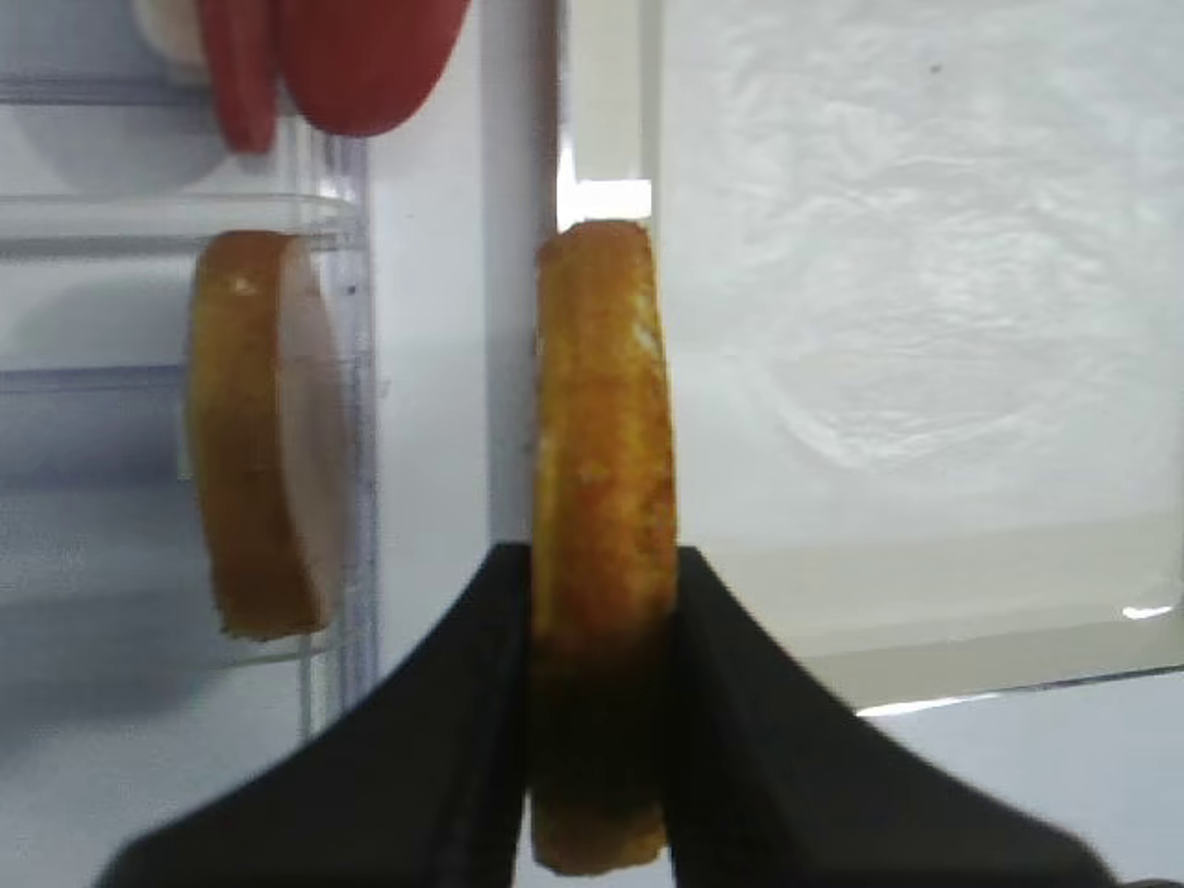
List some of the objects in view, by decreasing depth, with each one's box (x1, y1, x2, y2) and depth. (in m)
- white square tray: [557, 0, 1184, 707]; 0.304 m
- clear plastic organizer: [0, 0, 376, 718]; 0.256 m
- red plastic object: [276, 0, 468, 137]; 0.219 m
- red plastic object: [198, 0, 278, 154]; 0.193 m

